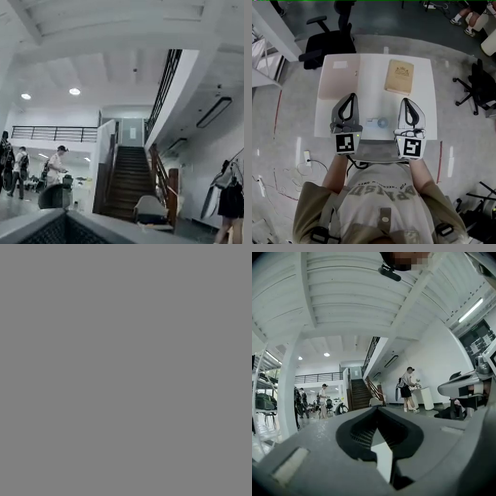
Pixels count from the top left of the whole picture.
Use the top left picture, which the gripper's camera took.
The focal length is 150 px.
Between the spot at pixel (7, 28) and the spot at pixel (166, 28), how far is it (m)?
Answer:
Straight line: 1.90 m.
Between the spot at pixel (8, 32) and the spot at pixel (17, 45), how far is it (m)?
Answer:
Straight line: 0.22 m.
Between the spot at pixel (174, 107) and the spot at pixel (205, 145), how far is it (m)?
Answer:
Straight line: 1.80 m.
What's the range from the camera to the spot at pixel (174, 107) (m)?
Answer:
The spot at pixel (174, 107) sits about 2.97 m away.
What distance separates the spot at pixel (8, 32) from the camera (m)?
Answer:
1.52 m.
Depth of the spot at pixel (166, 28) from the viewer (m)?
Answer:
Somewhere near 1.58 m.
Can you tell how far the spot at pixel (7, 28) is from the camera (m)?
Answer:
1.46 m or so.
